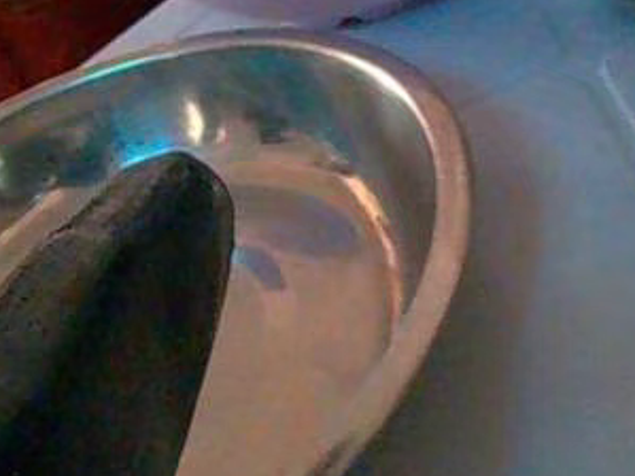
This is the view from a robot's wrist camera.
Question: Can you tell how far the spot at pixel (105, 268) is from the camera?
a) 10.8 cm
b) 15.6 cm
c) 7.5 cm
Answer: c

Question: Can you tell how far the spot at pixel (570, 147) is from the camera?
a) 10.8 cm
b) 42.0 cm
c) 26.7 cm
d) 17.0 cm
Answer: d

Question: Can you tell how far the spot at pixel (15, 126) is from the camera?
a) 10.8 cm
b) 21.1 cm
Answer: b

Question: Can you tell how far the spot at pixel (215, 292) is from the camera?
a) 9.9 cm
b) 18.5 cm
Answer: a

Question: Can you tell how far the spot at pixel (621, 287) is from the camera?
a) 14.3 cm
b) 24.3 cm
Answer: a

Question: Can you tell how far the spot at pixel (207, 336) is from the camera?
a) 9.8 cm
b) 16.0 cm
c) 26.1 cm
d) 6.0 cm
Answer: a

